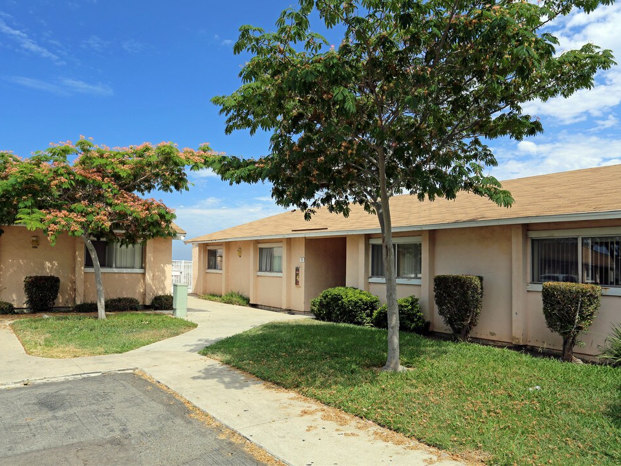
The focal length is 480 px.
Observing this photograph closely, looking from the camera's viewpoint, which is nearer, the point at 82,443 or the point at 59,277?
the point at 82,443

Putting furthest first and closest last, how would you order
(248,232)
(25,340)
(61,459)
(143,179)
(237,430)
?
(248,232) > (143,179) > (25,340) > (237,430) > (61,459)

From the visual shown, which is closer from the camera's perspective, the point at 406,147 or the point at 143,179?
the point at 406,147

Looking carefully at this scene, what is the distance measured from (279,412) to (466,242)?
7.27 meters

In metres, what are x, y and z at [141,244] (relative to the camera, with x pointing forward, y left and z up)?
(17.14, 6.05, -0.41)

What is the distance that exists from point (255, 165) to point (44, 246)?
35.9 ft

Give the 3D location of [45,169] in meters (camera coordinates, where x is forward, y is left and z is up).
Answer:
(12.43, 6.89, 1.66)

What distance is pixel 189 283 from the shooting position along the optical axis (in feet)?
86.3

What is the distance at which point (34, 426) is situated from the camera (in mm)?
5523

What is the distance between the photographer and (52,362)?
28.6 feet

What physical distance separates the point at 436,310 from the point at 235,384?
6.60 m

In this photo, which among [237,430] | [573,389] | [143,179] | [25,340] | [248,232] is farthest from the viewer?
[248,232]

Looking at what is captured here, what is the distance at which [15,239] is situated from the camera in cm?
1542

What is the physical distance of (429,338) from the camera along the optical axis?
11250mm

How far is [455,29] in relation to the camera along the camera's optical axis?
7061 mm

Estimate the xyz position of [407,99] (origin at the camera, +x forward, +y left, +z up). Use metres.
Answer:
(6.72, -1.34, 1.85)

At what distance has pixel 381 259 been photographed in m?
14.1

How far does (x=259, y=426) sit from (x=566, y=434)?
3337 mm

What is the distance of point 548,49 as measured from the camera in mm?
6850

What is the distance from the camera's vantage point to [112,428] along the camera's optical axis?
218 inches

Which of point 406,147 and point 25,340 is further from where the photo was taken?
point 25,340

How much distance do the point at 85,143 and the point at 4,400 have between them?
8.44 m

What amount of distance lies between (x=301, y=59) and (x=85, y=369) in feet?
20.8
